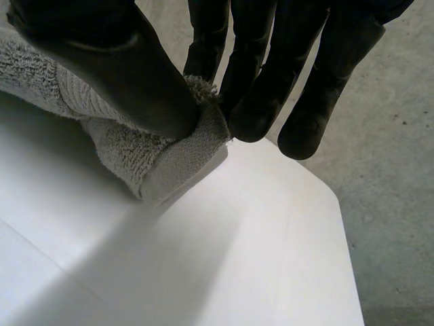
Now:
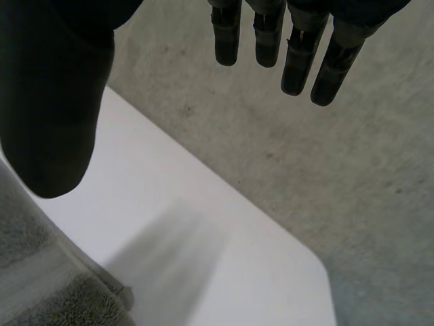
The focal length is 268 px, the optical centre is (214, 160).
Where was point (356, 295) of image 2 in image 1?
[363, 219]
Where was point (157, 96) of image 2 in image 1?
[182, 46]
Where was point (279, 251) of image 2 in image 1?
[295, 177]
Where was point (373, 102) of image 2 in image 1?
[383, 39]
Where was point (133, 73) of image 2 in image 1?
[159, 25]
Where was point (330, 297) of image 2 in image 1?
[340, 214]
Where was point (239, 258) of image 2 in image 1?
[262, 175]
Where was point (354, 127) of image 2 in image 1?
[365, 64]
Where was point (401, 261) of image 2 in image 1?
[404, 186]
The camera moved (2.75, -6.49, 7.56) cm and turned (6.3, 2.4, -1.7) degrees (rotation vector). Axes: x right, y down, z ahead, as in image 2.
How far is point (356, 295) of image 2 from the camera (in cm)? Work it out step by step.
Same point in image 1: (363, 219)
Lens distortion: small
Without the rotation = (363, 219) rotated by (-6.3, -2.4, 1.7) degrees = (351, 253)
Shift in y = 253 - 295 = -42 px
Pixels from centre = 253 - 160 = 93 px
Depth = (focal length * move down - pixels from centre * move ahead) / shift = (268 * (-6.49) - 93 * 7.56) / (-42) = (-1739.32 - 703.08) / (-42) = -2442.4 / (-42) = 58.2 cm
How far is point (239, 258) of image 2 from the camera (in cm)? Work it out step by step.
Same point in image 1: (262, 175)
Lens distortion: small
Without the rotation = (262, 175) rotated by (-6.3, -2.4, 1.7) degrees = (250, 206)
Shift in y = 206 - 258 = -52 px
Pixels from centre = 206 - 160 = 46 px
Depth = (focal length * move down - pixels from centre * move ahead) / shift = (268 * (-6.49) - 46 * 7.56) / (-52) = (-1739.32 - 347.76) / (-52) = -2087.08 / (-52) = 40.1 cm
